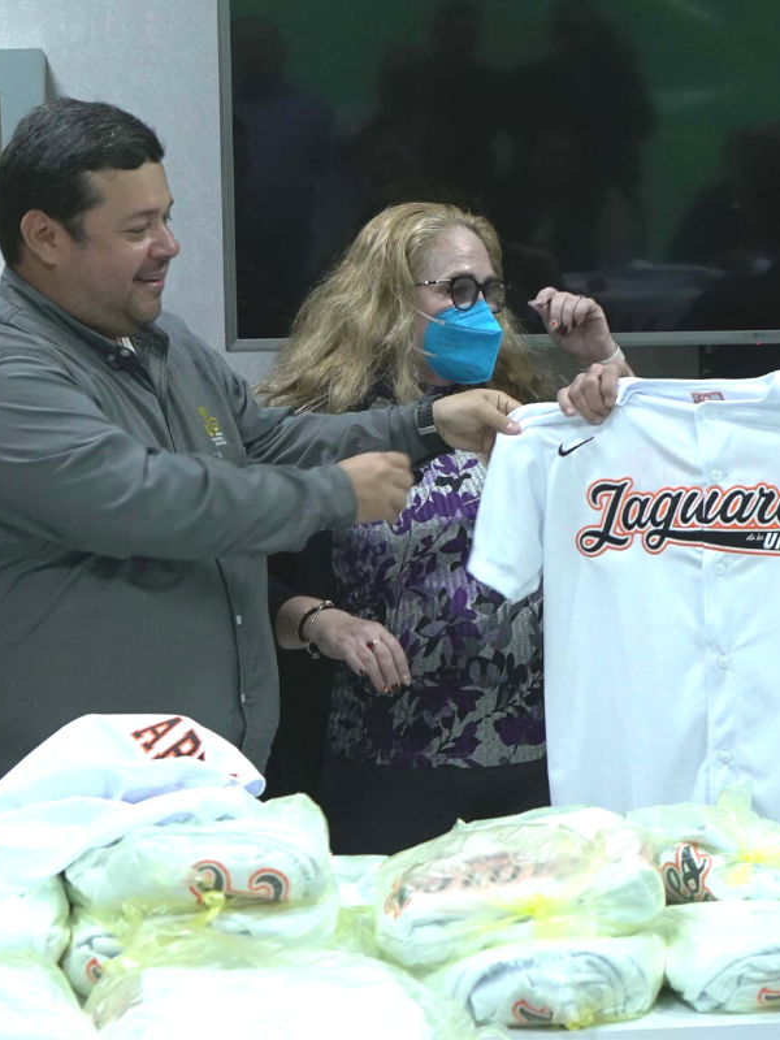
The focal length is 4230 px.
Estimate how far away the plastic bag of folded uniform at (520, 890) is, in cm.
447.1
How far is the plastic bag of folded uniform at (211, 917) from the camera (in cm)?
446.0
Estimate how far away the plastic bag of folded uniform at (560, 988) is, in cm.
443.0
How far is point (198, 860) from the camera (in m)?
4.453
